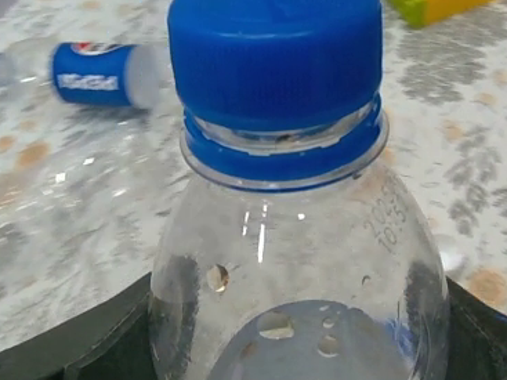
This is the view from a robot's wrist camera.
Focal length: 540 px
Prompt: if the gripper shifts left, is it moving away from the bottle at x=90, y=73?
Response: No.

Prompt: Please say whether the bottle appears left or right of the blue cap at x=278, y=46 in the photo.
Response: Left.

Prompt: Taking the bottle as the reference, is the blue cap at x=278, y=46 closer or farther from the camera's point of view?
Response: Closer.

